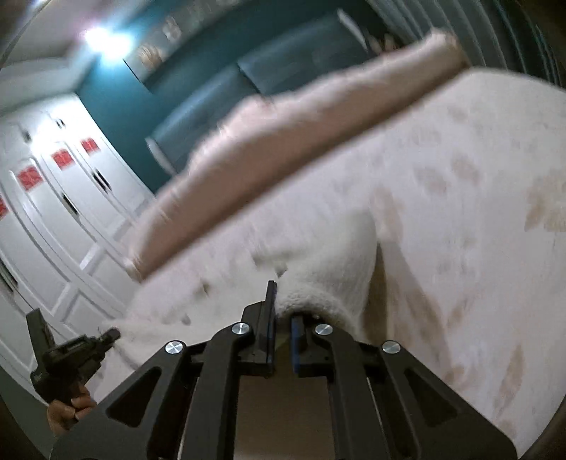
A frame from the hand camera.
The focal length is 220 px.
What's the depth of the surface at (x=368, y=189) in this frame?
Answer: The estimated depth of the surface at (x=368, y=189) from the camera is 14.5 in.
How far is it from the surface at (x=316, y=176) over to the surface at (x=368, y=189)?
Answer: The straight-line distance between the surface at (x=316, y=176) and the surface at (x=368, y=189) is 7.6 in.
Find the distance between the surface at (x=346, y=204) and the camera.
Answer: Looking through the camera, the surface at (x=346, y=204) is about 14.8 in away.
